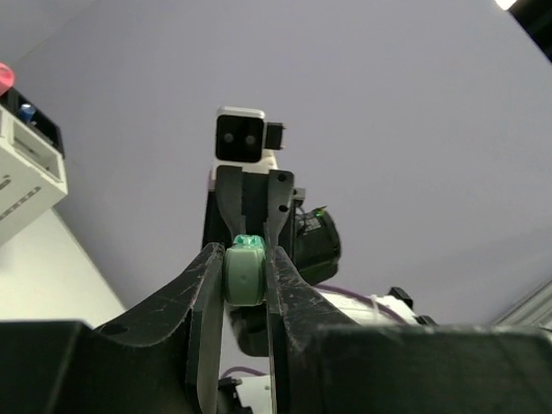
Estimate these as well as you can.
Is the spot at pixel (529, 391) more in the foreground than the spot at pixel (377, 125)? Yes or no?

yes

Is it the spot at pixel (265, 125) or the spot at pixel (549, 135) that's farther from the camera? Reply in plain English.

Of the spot at pixel (265, 125) and the spot at pixel (549, 135), the camera is farther from the spot at pixel (549, 135).

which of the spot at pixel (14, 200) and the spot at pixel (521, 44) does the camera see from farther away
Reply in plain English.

Looking at the spot at pixel (14, 200) and the spot at pixel (521, 44), the one further back is the spot at pixel (521, 44).

